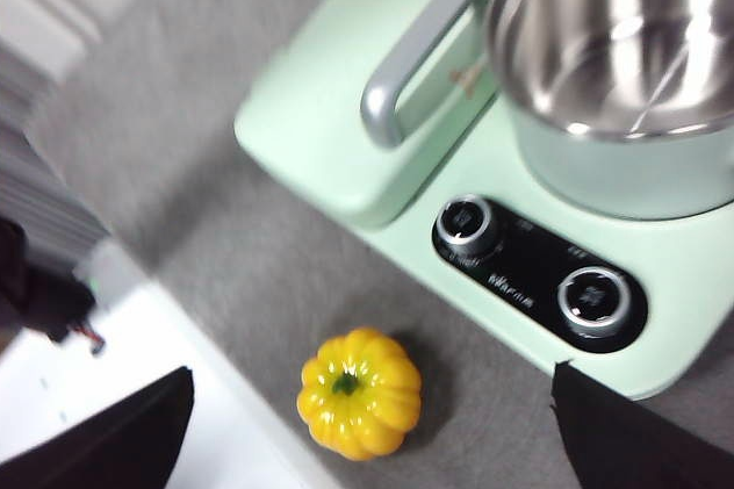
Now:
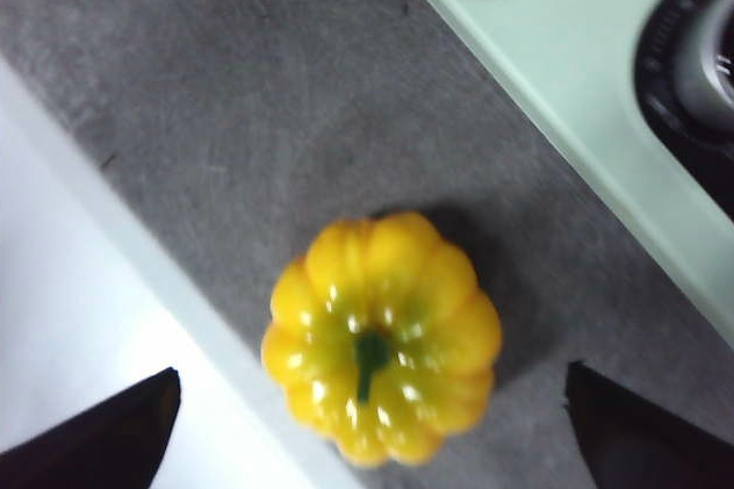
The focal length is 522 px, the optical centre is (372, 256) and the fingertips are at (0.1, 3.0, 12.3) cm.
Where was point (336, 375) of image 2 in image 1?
[331, 400]
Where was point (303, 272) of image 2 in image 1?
[316, 358]
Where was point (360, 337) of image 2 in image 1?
[341, 378]
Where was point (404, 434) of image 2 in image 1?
[368, 429]
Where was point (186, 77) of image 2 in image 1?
[270, 300]
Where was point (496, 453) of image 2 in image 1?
[444, 472]
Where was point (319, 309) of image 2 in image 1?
[323, 370]
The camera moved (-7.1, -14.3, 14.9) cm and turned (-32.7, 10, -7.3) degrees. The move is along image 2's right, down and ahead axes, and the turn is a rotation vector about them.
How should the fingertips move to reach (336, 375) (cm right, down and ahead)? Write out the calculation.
Same point in image 1: (331, 400)
Lens distortion: small
Corrected for the turn = (331, 400) rotated by (32.7, -10, 7.3) degrees = (235, 80)
Disparity in y = 80 − 375 = -295 px
Pixels from centre = 80 − 256 = -176 px
Depth = (focal length × move down − pixels from centre × move ahead) ÷ disparity = (522 × (-14.3) − (-176) × 14.9) ÷ (-295) = (-7464.6 − (-2622.4)) ÷ (-295) = -4842.2 ÷ (-295) = 16.4 cm
Right of the camera = (x − centre x) × depth ÷ focal length = (336 − 372) × 16.4 ÷ 522 = -1.1 cm
Down from the camera = (y − centre y) × depth ÷ focal length = (375 − 256) × 16.4 ÷ 522 = 3.7 cm
From the fingertips = (right, down, depth) − fingertips = (-1.1, 3.7, 16.4) − (0.1, 3.0, 12.3) = (-1.2, 0.7, 4.1) cm
Would the fingertips close on that exact spot? no
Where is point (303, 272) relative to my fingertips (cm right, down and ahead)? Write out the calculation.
Same point in image 1: (316, 358)
Lens distortion: small
Corrected for the turn = (316, 358) rotated by (32.7, -10, 7.3) degrees = (219, 31)
Disparity in y = 31 − 272 = -241 px
Pixels from centre = 31 − 256 = -225 px
Depth = (focal length × move down − pixels from centre × move ahead) ÷ disparity = (522 × (-14.3) − (-225) × 14.9) ÷ (-241) = (-7464.6 − (-3352.5)) ÷ (-241) = -4112.1 ÷ (-241) = 17.1 cm
Right of the camera = (x − centre x) × depth ÷ focal length = (303 − 372) × 17.1 ÷ 522 = -2.3 cm
Down from the camera = (y − centre y) × depth ÷ focal length = (272 − 256) × 17.1 ÷ 522 = 0.5 cm
From the fingertips = (right, down, depth) − fingertips = (-2.3, 0.5, 17.1) − (0.1, 3.0, 12.3) = (-2.4, -2.5, 4.8) cm
Would the fingertips close on that exact spot? no
